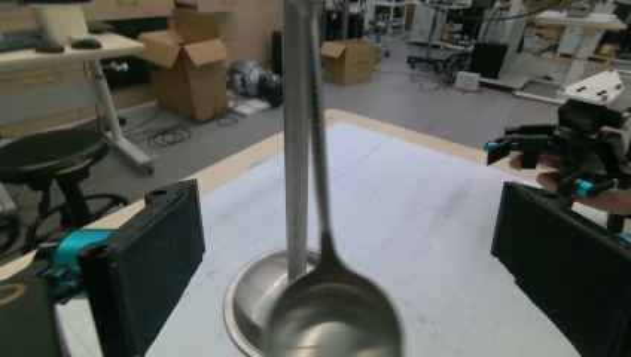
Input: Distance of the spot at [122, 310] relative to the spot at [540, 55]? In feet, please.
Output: ~15.4 feet
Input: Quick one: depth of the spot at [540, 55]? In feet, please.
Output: ~12.1 feet
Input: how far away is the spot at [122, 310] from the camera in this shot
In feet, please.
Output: ~0.2 feet
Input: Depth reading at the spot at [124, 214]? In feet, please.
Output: ~1.5 feet
